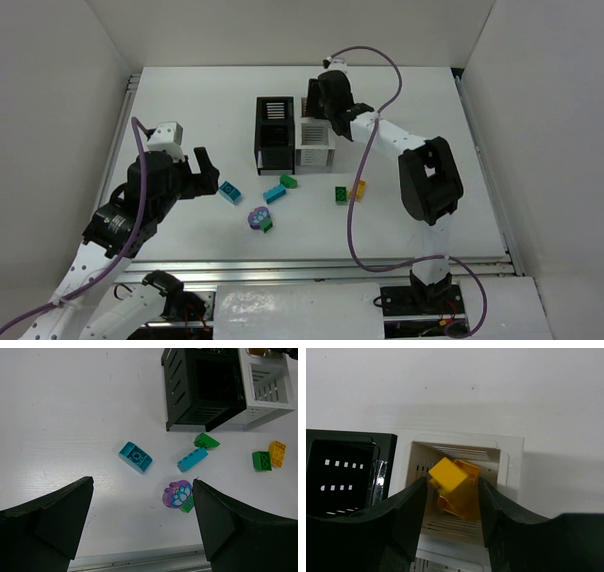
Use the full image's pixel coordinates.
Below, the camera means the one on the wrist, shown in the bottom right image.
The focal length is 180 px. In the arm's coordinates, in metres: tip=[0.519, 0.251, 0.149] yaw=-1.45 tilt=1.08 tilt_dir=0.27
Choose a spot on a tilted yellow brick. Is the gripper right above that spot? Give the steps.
Tilted yellow brick: at (447, 476)
Spot straight below the gripper: (451, 482)
Error right in the image ≈ -0.002 m
Error up in the image ≈ 0.004 m
Image right, in the arm's axes = (cos(yaw), sin(yaw)) = (cos(-1.45), sin(-1.45)) = (0.121, -0.993)
Image up, in the arm's axes = (-sin(yaw), cos(yaw)) = (0.993, 0.121)
Move = error right × image right + error up × image up = -0.002 × (0.121, -0.993) + 0.004 × (0.993, 0.121) = (0.004, 0.002) m
New position = tip + move = (0.519, 0.251) + (0.004, 0.002) = (0.523, 0.253) m
Length of the move = √(0.004² + 0.002²) = 0.004 m
Lined up (within 0.02 m)? 0.004 < 0.02, so yes
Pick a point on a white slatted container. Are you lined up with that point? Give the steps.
White slatted container: at (511, 448)
Spot straight below the gripper: (451, 482)
Error right in the image ≈ 0.047 m
Error up in the image ≈ 0.024 m
Image right, in the arm's axes = (cos(yaw), sin(yaw)) = (cos(-1.45), sin(-1.45)) = (0.121, -0.993)
Image up, in the arm's axes = (-sin(yaw), cos(yaw)) = (0.993, 0.121)
Move = error right × image right + error up × image up = 0.047 × (0.121, -0.993) + 0.024 × (0.993, 0.121) = (0.030, -0.044) m
New position = tip + move = (0.519, 0.251) + (0.030, -0.044) = (0.549, 0.207) m
Length of the move = √(0.030² + (-0.044)²) = 0.053 m
Lined up (within 0.02 m)? 0.053 ≥ 0.02, so no
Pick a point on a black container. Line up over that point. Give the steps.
Black container: at (350, 436)
Spot straight below the gripper: (451, 482)
Error right in the image ≈ -0.101 m
Error up in the image ≈ 0.045 m
Image right, in the arm's axes = (cos(yaw), sin(yaw)) = (cos(-1.45), sin(-1.45)) = (0.121, -0.993)
Image up, in the arm's axes = (-sin(yaw), cos(yaw)) = (0.993, 0.121)
Move = error right × image right + error up × image up = -0.101 × (0.121, -0.993) + 0.045 × (0.993, 0.121) = (0.032, 0.106) m
New position = tip + move = (0.519, 0.251) + (0.032, 0.106) = (0.551, 0.357) m
Length of the move = √(0.032² + 0.106²) = 0.111 m
Lined up already (within 0.02 m)? 0.111 ≥ 0.02, so no
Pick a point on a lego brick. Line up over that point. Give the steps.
Lego brick: at (455, 483)
Spot straight below the gripper: (451, 482)
Error right in the image ≈ 0.005 m
Error up in the image ≈ -0.002 m
Image right, in the arm's axes = (cos(yaw), sin(yaw)) = (cos(-1.45), sin(-1.45)) = (0.121, -0.993)
Image up, in the arm's axes = (-sin(yaw), cos(yaw)) = (0.993, 0.121)
Move = error right × image right + error up × image up = 0.005 × (0.121, -0.993) + (-0.002) × (0.993, 0.121) = (-0.001, -0.005) m
New position = tip + move = (0.519, 0.251) + (-0.001, -0.005) = (0.518, 0.246) m
Length of the move = √((-0.001)² + (-0.005)²) = 0.005 m
Lined up already (within 0.02 m)? 0.005 < 0.02, so yes
